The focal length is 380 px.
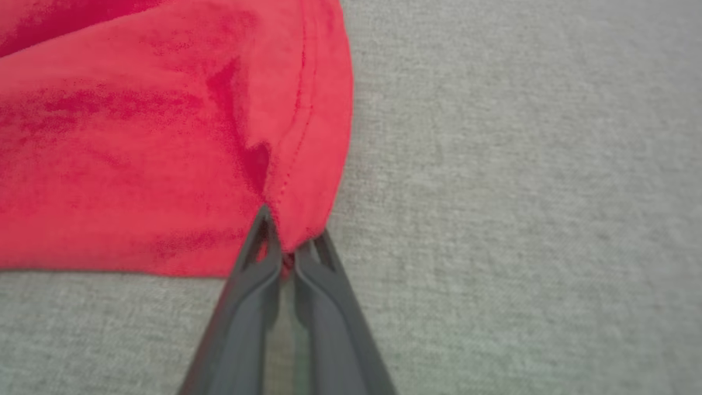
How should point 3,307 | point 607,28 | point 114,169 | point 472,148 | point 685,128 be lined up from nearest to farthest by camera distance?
1. point 3,307
2. point 114,169
3. point 472,148
4. point 685,128
5. point 607,28

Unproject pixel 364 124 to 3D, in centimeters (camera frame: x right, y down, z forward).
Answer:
(0.4, -2.4, 12.6)

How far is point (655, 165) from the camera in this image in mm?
135

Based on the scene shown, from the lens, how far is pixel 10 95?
0.10m

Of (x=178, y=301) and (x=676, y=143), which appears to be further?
(x=676, y=143)

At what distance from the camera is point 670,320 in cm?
10.4

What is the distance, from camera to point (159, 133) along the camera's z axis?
0.11 metres

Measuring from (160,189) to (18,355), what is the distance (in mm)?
50

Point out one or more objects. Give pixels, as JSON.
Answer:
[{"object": "red hem", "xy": [293, 173]}]

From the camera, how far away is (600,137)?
0.14 metres

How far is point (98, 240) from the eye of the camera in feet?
0.29

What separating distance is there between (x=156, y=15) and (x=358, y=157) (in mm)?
85

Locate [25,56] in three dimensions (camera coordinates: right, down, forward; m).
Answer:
(-0.103, -0.045, 0.104)

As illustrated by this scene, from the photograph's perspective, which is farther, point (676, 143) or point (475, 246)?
point (676, 143)

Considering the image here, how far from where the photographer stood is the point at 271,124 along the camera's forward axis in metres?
0.11

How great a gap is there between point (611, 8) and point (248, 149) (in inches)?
7.66

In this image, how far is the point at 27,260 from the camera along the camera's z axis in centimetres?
8.5

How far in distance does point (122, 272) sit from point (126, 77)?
0.06 metres
